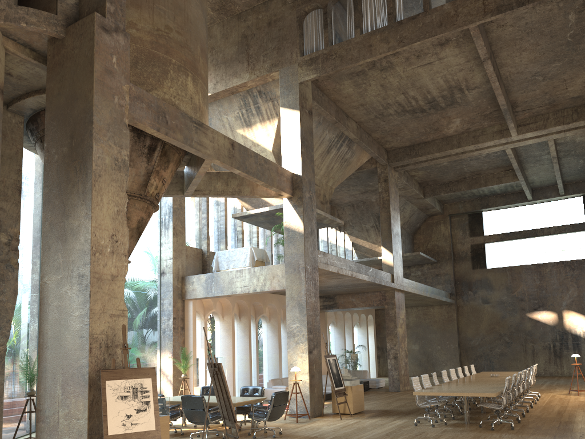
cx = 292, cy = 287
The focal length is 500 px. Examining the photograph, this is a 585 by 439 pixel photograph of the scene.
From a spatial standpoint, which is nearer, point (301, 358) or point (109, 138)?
point (109, 138)

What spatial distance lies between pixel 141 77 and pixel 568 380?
20.9 metres

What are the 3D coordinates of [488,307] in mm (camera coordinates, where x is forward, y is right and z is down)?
(26350, 10300, 1069)

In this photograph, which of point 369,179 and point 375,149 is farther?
point 369,179

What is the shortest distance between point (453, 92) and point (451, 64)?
5.46 ft

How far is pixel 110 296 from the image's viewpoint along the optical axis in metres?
6.80

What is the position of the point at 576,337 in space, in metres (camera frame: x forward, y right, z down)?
(24.19, 13.67, 2.41)

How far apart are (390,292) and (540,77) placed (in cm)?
857

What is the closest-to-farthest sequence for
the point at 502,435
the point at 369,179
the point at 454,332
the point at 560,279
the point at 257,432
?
the point at 502,435 → the point at 257,432 → the point at 369,179 → the point at 560,279 → the point at 454,332

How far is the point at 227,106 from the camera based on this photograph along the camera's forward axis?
1539 cm

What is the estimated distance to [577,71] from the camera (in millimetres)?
14382

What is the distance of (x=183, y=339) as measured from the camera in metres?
15.3

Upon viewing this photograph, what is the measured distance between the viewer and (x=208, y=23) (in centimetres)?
1521

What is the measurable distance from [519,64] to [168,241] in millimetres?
11297

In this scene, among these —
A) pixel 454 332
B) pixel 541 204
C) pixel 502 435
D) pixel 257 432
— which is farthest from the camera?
pixel 541 204

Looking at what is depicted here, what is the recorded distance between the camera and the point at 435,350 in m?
27.2

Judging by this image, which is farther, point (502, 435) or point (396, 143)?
point (396, 143)

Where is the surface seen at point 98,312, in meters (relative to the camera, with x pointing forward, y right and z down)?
(6.61, -2.56, 0.33)

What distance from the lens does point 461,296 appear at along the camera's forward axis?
27.1m

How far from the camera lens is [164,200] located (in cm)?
1565

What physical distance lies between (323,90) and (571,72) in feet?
23.5

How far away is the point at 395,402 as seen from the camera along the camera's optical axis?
15.4 m

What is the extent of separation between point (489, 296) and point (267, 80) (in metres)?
17.5
